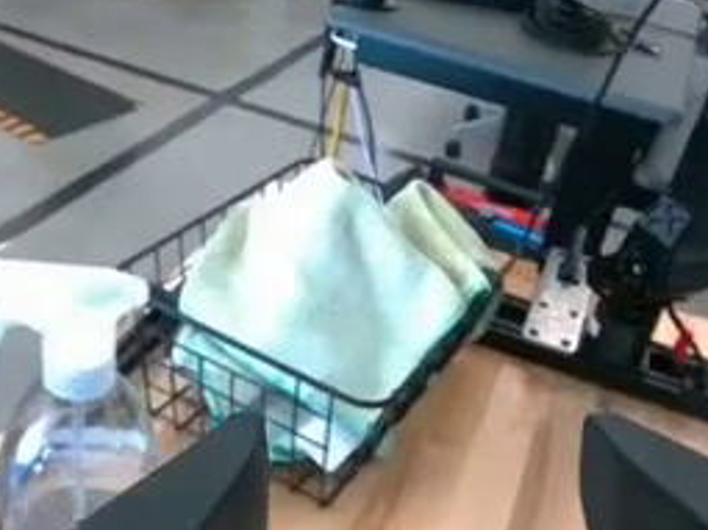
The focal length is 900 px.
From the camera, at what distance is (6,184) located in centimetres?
261.3

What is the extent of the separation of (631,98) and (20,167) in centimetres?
210.5

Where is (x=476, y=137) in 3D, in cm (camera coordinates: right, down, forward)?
(44.9, -46.8, 334.4)

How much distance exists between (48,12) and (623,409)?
3608mm

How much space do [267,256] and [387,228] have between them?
9.1cm

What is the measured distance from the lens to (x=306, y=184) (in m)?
0.67

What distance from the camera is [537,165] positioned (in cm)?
220.0

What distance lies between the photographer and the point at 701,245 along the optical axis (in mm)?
735

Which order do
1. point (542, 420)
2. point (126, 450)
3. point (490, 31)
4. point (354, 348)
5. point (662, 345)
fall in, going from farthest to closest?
point (490, 31)
point (662, 345)
point (542, 420)
point (354, 348)
point (126, 450)

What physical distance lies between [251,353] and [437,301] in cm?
13.6

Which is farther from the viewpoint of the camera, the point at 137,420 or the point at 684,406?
the point at 684,406

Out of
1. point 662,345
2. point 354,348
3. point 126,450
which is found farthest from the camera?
point 662,345

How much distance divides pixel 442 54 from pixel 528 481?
0.61m

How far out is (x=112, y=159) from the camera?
2841 millimetres

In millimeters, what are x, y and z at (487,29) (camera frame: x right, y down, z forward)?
(178, -315, 1216)

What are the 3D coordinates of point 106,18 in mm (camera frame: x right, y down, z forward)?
(-1066, -1061, 3895)

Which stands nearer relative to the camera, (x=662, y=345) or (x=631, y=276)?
(x=631, y=276)

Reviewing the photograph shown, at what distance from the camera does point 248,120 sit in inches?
128.85

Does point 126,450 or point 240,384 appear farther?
point 240,384

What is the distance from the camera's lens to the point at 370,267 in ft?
2.12

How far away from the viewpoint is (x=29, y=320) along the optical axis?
0.39 meters

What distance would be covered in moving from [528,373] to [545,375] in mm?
15

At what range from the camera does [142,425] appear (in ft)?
1.48
